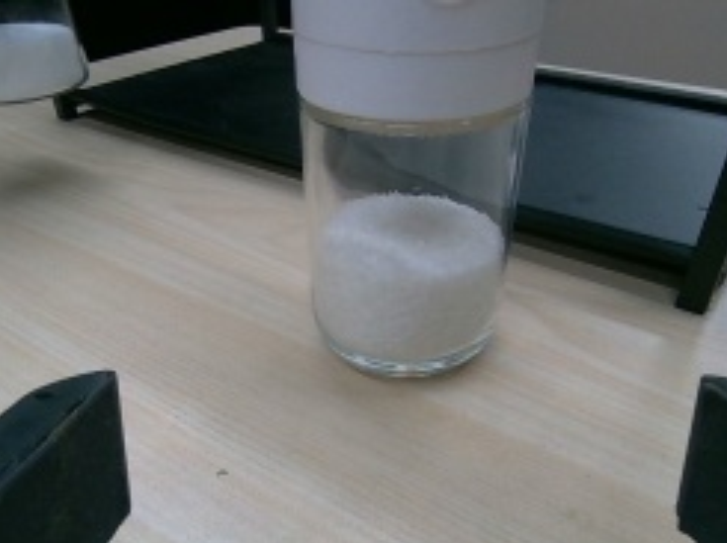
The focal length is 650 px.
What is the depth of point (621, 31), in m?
1.420
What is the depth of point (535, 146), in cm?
32.9
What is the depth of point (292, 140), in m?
0.349
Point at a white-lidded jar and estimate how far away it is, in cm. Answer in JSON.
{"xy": [413, 66], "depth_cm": 13.8}
